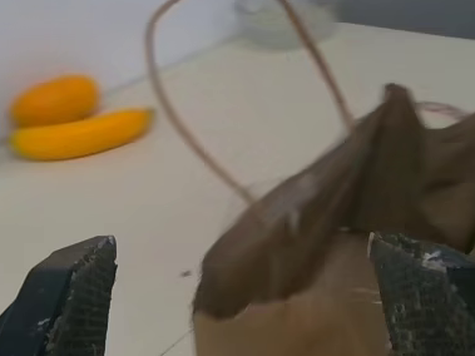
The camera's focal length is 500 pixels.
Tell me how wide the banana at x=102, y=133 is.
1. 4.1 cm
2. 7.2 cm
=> 1.
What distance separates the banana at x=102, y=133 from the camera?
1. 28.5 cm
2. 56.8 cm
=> 2.
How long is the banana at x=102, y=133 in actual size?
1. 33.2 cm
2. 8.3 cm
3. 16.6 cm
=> 3.
